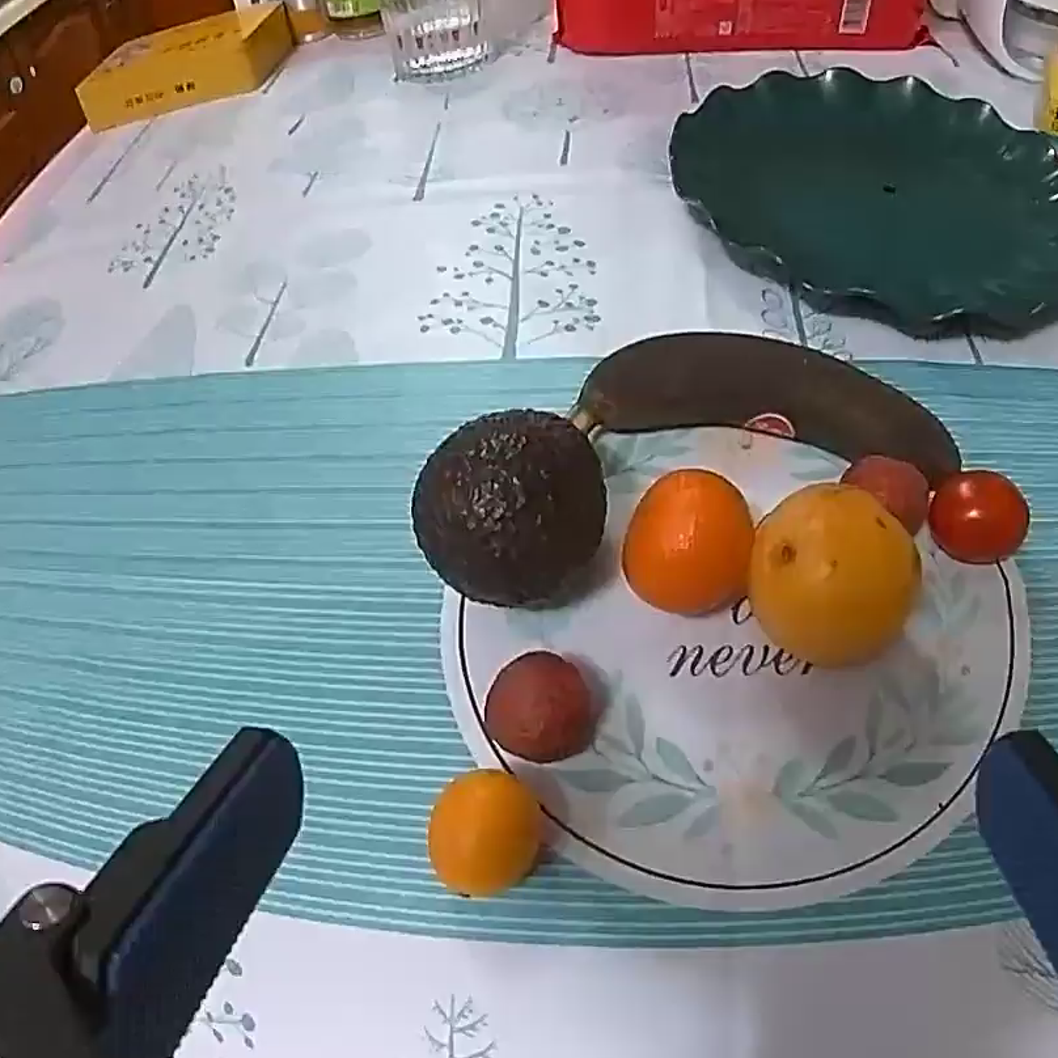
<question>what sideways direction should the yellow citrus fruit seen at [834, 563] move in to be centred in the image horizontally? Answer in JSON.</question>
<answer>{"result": "left"}</answer>
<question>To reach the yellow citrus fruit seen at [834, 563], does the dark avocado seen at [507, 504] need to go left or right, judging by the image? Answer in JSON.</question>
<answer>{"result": "right"}</answer>
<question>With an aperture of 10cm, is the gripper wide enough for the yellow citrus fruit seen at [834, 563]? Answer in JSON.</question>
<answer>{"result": true}</answer>
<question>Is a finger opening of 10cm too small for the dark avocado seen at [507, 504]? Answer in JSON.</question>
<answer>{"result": false}</answer>
